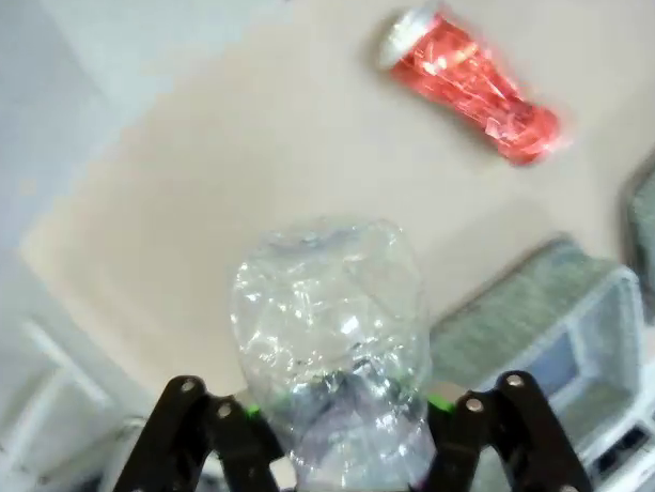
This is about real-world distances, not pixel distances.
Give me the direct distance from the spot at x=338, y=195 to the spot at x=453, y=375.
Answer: Around 15.2 cm, point to point.
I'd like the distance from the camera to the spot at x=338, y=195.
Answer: It's 26.1 cm away.
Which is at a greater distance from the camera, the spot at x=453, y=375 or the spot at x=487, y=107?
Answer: I think the spot at x=453, y=375.
